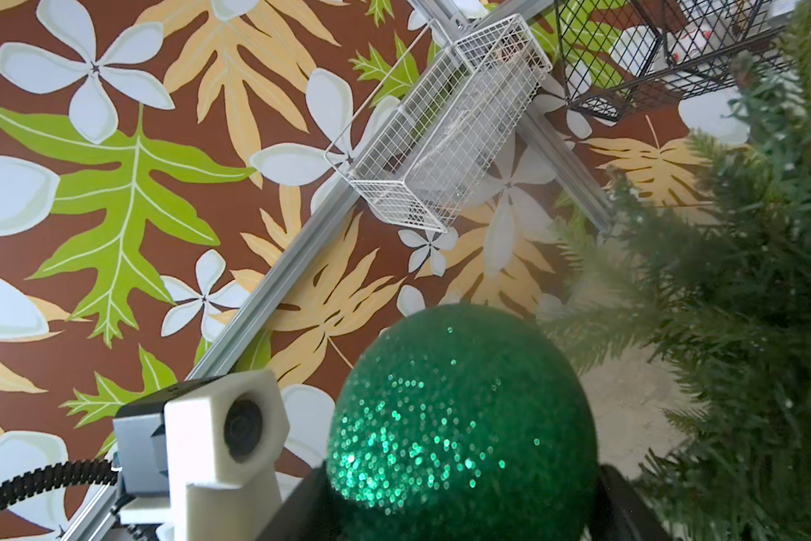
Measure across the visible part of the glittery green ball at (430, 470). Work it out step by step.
Actual span ≈ 5.2 cm
Edge pixels: (336, 496), (594, 428)
Span in the image = sqrt((594 - 336)^2 + (496 - 428)^2) = 267 px
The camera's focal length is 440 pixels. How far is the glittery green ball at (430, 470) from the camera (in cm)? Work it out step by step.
Distance from the camera = focal length * actual span / span in the image = 440 * 5.2 / 267 = 8.6 cm
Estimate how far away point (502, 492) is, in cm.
7.7
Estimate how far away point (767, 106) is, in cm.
13.8
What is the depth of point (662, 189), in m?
0.71
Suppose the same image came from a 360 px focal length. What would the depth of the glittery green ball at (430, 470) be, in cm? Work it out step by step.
Distance from the camera = focal length * actual span / span in the image = 360 * 5.2 / 267 = 7.0 cm
